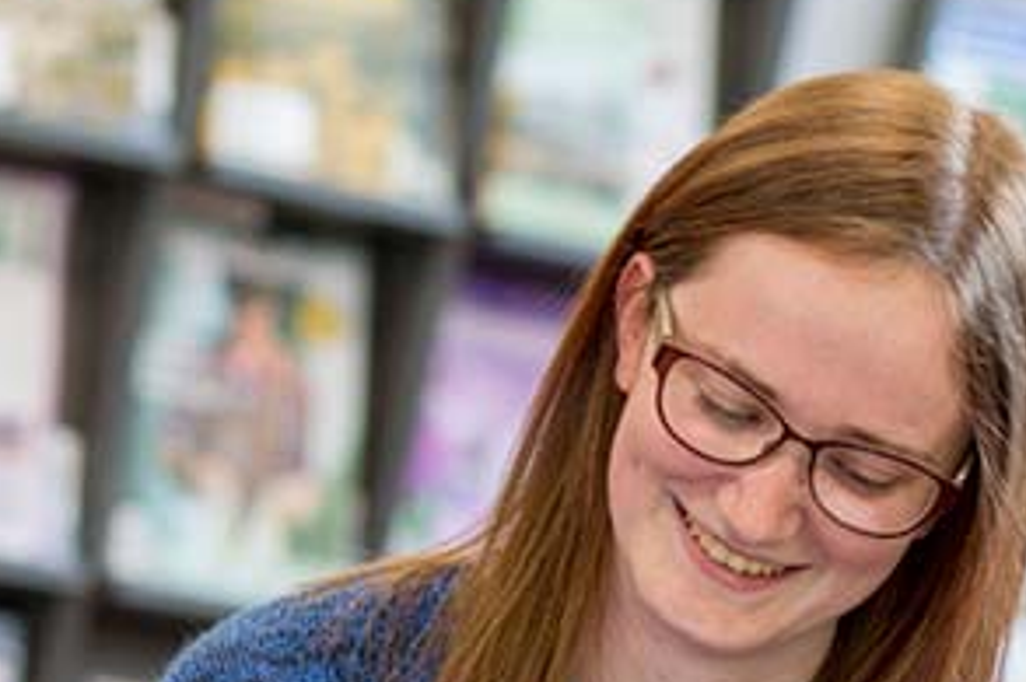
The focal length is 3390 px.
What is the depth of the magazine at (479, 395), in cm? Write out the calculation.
Edges: (513, 276), (435, 546)
Real size: about 32.6 cm
Apparent size = sqrt((513 - 435)^2 + (546 - 276)^2) = 281 px
Distance = focal length * real size / apparent size = 3390 * 32.6 / 281 = 393.3 cm
